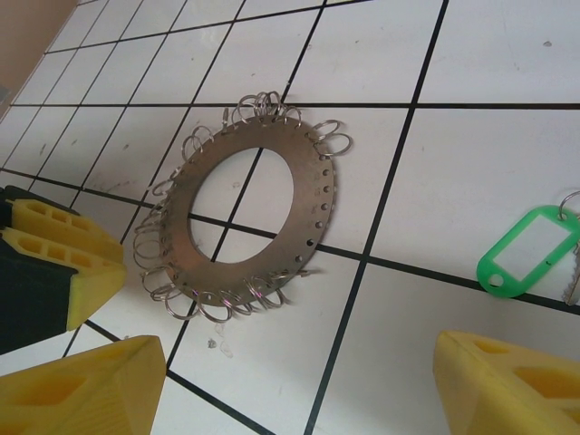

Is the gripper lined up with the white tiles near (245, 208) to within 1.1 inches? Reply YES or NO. NO
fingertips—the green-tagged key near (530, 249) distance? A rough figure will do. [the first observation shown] ~5 inches
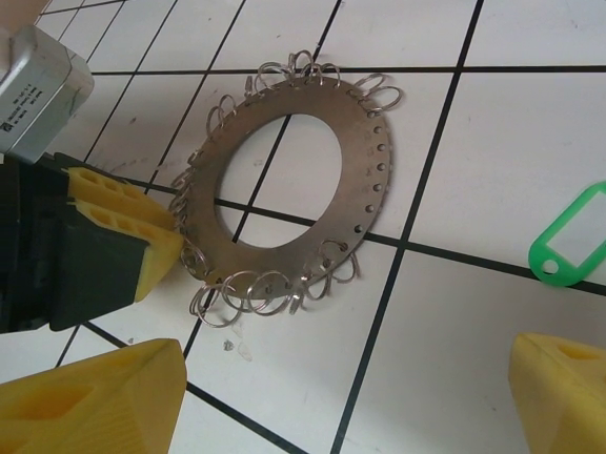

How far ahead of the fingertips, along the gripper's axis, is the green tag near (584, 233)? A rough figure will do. ~3 inches
